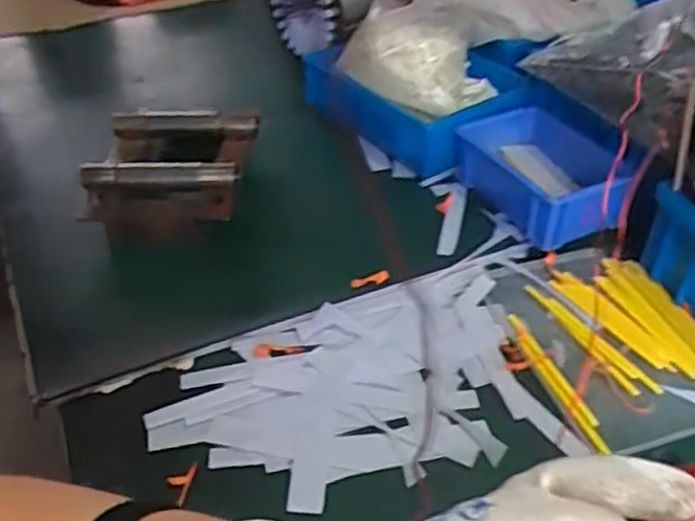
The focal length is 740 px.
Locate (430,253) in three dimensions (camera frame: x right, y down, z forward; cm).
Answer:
(6.9, -0.6, 61.1)

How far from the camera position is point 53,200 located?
681mm

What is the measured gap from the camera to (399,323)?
560mm

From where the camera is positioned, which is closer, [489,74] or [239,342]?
[239,342]

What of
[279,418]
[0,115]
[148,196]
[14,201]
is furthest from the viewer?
[0,115]

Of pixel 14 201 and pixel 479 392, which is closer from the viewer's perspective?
pixel 479 392

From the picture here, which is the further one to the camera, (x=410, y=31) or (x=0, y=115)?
(x=0, y=115)

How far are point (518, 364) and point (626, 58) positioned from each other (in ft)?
0.871

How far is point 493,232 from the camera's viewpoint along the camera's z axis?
2.092 ft

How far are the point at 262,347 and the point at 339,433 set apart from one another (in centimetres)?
9.4

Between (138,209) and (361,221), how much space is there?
19.3 cm

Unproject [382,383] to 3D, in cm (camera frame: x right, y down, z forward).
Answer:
(2.5, 8.6, 51.7)

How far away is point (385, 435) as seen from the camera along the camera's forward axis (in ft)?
1.602

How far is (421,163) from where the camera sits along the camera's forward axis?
0.719 metres

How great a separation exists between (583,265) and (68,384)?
1.356ft

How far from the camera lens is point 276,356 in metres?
0.537

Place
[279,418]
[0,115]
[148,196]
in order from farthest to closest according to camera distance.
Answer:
[0,115]
[148,196]
[279,418]

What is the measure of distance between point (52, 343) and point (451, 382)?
29.8 centimetres

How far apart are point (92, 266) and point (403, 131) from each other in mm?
313

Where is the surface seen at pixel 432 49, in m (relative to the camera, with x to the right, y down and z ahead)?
(0.083, -0.206, 0.722)

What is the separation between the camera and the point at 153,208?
2.086ft

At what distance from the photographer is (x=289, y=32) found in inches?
35.28

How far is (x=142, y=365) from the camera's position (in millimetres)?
525
